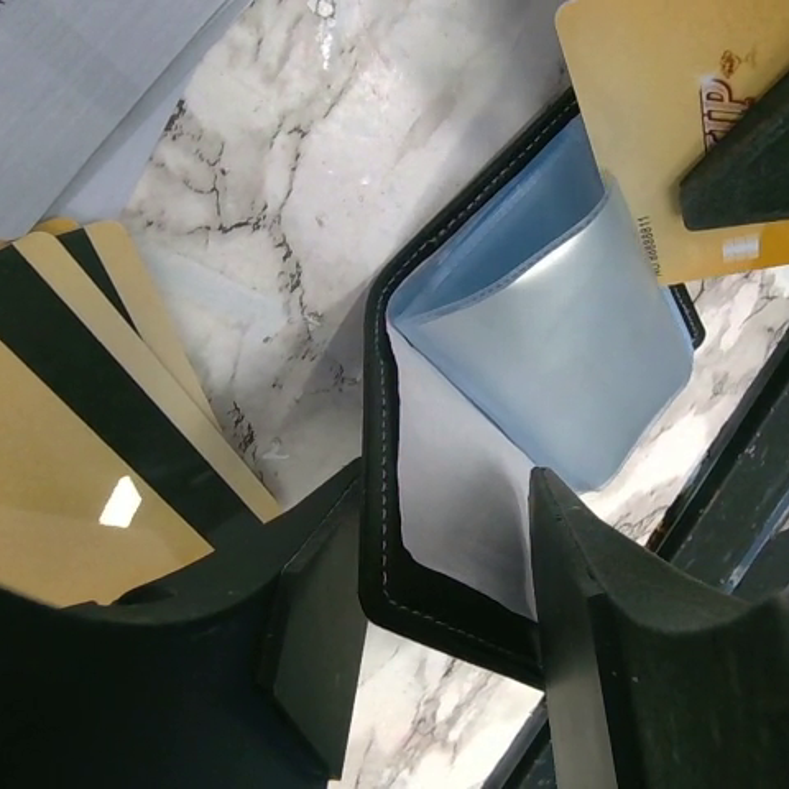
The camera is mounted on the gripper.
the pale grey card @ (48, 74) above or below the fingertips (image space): above
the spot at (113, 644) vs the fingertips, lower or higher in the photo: lower
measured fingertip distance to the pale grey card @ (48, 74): 10.6 centimetres
